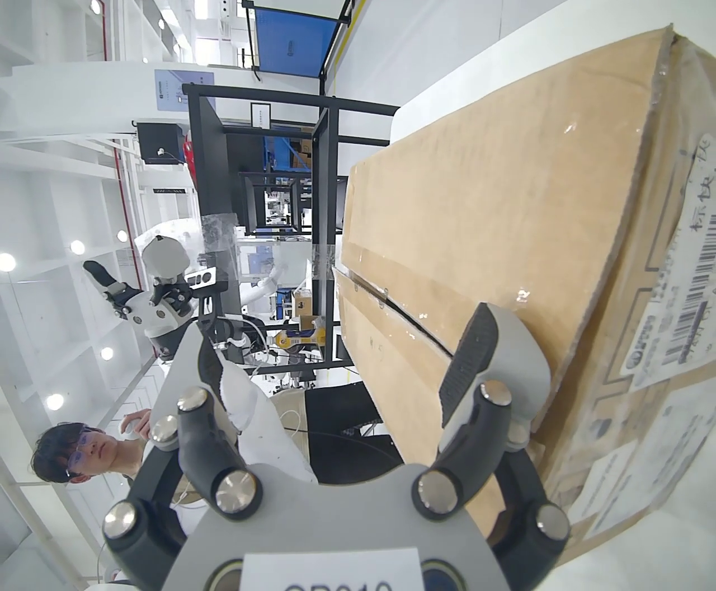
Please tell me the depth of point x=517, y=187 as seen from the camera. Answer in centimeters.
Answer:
10.0 centimeters.
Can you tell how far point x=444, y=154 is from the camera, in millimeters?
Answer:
146 millimeters.
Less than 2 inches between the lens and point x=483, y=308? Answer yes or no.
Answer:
No.
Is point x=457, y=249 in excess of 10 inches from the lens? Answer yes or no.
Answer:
No.
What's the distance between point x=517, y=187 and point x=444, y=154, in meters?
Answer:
0.059 meters.
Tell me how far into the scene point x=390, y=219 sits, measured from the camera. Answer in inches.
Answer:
8.4 inches.
